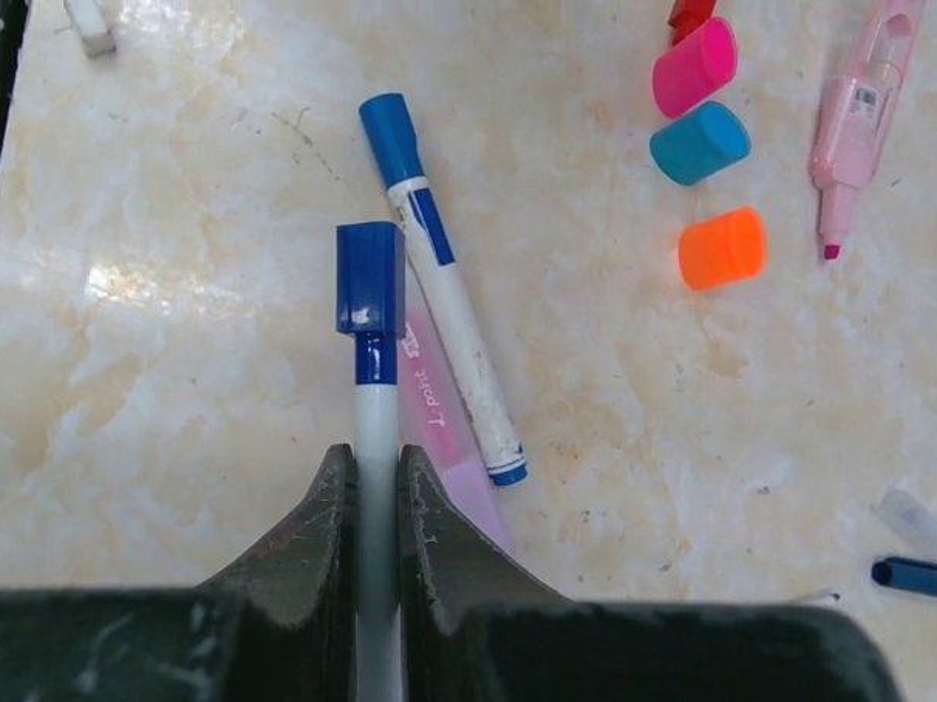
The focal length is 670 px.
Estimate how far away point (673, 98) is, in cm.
26.5
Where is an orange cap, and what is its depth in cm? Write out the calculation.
Location: (722, 243)
Opposite edges: (712, 219), (732, 281)
Span in pixels = sqrt((732 - 712)^2 + (281 - 219)^2) = 65 px
True span ≈ 2.5 cm
Depth = focal length * true span / span in pixels = 670 * 2.5 / 65 = 25.8 cm
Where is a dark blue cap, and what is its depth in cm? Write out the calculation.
Location: (385, 116)
Opposite edges: (378, 96), (407, 179)
Span in pixels = sqrt((407 - 378)^2 + (179 - 96)^2) = 88 px
True span ≈ 3.1 cm
Depth = focal length * true span / span in pixels = 670 * 3.1 / 88 = 23.6 cm
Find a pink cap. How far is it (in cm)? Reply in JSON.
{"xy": [695, 68], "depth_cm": 25.1}
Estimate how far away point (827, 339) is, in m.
0.29
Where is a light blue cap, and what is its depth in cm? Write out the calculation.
Location: (699, 146)
Opposite edges: (685, 115), (714, 172)
Span in pixels = sqrt((714 - 685)^2 + (172 - 115)^2) = 64 px
True span ≈ 2.5 cm
Depth = focal length * true span / span in pixels = 670 * 2.5 / 64 = 26.2 cm
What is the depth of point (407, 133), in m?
0.23
